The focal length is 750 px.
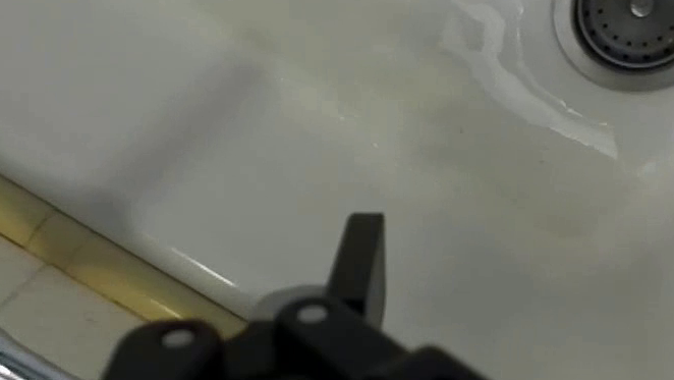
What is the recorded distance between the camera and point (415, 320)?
48.1cm

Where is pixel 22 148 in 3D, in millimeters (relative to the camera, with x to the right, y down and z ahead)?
(-179, -25, 461)

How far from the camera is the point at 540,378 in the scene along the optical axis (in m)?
0.49

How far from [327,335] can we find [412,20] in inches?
16.38

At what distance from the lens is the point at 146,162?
18.94 inches

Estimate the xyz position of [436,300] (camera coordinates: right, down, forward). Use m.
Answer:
(0.067, 0.074, 0.499)

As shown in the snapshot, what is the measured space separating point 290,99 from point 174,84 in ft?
0.26

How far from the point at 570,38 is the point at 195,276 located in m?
0.28

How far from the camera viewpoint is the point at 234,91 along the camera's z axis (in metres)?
0.54

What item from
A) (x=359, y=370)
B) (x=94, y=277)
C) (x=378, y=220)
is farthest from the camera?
(x=94, y=277)

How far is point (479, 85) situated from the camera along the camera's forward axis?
1.673 ft

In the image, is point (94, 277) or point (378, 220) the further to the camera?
point (94, 277)

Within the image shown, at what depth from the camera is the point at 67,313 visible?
0.45m

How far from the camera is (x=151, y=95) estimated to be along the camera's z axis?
512 mm

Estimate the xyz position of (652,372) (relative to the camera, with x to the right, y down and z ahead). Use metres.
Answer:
(0.196, 0.114, 0.448)

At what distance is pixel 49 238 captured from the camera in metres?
0.46

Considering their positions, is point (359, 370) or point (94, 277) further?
point (94, 277)

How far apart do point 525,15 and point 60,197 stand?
307mm

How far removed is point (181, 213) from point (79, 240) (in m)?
0.06

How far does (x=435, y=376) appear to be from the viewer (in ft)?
0.31

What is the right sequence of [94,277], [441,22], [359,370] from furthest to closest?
[441,22], [94,277], [359,370]

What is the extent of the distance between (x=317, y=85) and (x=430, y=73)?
83 mm
